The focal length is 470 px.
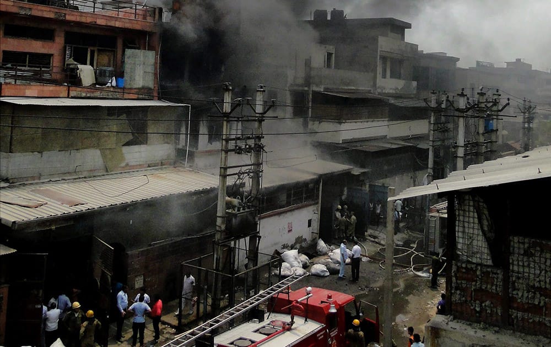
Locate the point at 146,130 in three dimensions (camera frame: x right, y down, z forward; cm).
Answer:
(-453, -152, 1650)

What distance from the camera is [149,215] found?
13703 millimetres

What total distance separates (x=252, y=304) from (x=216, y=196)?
25.0 ft

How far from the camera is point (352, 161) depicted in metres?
25.5

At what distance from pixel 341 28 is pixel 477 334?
2984 centimetres

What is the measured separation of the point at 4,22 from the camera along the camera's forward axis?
1430cm

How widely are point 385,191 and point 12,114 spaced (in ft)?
53.9

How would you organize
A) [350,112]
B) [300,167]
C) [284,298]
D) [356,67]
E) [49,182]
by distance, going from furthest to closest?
[356,67]
[350,112]
[300,167]
[49,182]
[284,298]

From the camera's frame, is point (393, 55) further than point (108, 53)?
Yes

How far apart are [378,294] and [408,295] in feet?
3.05

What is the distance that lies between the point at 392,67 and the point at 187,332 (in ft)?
98.5

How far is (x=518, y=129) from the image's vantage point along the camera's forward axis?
51062mm

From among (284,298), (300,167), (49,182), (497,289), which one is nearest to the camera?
(497,289)

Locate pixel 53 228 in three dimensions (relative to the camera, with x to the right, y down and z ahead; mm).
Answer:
(-5131, 1265, 10812)

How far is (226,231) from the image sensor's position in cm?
1227

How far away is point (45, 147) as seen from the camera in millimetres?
13469

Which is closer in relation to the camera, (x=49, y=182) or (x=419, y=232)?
(x=49, y=182)

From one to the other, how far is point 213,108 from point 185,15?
12.8ft

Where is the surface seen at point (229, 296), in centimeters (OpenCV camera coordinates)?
(-114, 305, 1159)

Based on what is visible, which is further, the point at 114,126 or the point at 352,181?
the point at 352,181

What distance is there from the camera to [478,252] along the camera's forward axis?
21.3 feet

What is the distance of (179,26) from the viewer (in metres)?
18.6

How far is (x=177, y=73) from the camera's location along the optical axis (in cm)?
1867
